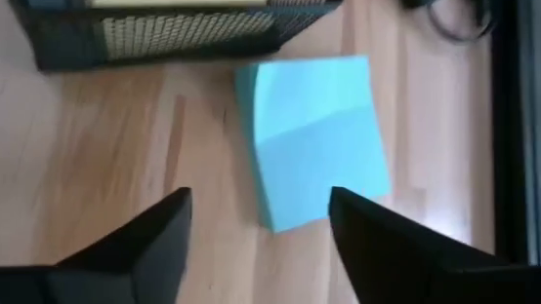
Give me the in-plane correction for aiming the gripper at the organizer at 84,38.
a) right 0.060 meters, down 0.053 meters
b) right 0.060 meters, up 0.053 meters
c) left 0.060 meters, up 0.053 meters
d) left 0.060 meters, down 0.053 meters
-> c) left 0.060 meters, up 0.053 meters
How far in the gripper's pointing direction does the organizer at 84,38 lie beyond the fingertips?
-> 0.013 meters
